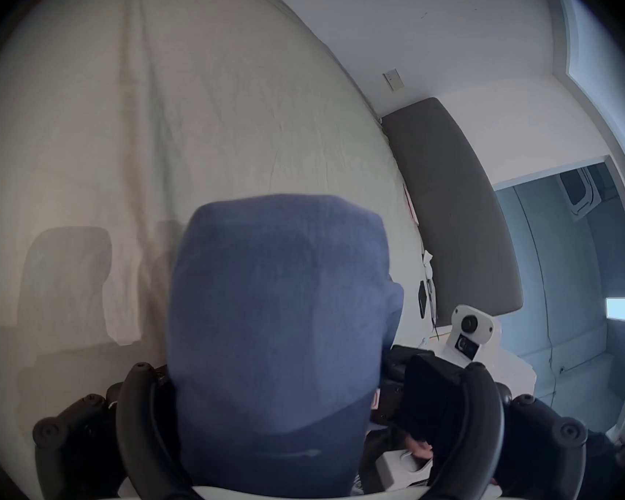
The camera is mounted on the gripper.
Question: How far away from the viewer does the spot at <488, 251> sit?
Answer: 79.9 cm

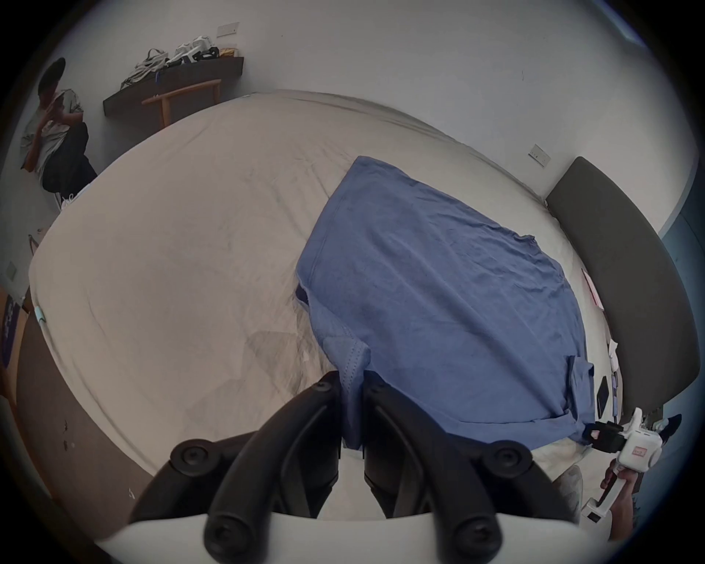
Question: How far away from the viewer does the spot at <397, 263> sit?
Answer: 25.5 cm

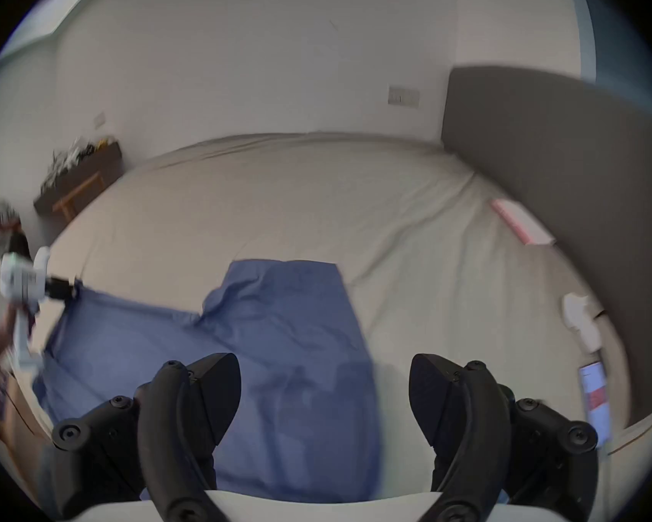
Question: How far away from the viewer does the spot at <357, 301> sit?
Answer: 29.2 cm

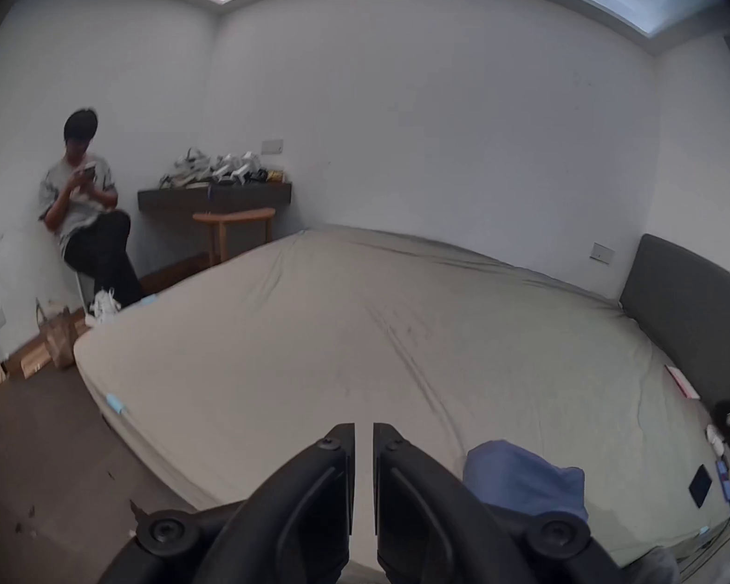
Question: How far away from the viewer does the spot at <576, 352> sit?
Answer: 60.9 cm

